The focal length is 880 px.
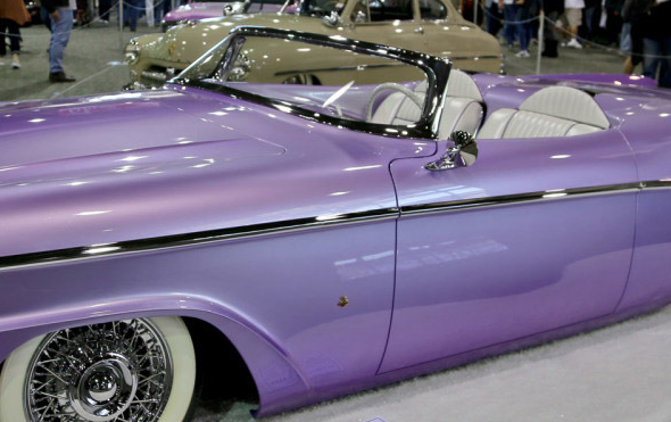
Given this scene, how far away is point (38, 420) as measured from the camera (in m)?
2.24

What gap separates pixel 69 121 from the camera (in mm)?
2876

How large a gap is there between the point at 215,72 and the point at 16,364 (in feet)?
5.59

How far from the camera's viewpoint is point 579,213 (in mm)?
3027

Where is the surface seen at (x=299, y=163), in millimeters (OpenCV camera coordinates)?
(-105, -140, 2551)

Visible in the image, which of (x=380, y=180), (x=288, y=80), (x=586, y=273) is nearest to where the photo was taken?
(x=380, y=180)

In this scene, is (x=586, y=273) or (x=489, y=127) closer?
(x=586, y=273)

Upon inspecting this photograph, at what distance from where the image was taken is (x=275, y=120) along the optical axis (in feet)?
9.51

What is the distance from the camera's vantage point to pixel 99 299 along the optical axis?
2137mm

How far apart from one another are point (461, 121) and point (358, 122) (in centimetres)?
36

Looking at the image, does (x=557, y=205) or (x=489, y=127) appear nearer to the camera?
(x=557, y=205)

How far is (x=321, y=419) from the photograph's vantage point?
2830 mm

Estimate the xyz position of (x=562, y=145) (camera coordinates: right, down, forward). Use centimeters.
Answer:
(80, -23, 313)

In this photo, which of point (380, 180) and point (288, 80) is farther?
point (288, 80)

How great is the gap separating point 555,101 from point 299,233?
5.88 feet

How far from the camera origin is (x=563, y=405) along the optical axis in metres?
3.00

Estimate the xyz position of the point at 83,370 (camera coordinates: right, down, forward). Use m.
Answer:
(-0.64, 0.41, 2.24)

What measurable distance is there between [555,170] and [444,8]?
18.6ft

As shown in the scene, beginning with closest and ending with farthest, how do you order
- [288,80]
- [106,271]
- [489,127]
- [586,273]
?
[106,271] → [586,273] → [489,127] → [288,80]

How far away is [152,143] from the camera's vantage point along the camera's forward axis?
2.68 m

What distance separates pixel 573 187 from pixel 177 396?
149 cm

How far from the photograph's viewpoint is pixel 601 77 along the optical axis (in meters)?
4.65

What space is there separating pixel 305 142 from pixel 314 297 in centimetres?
51
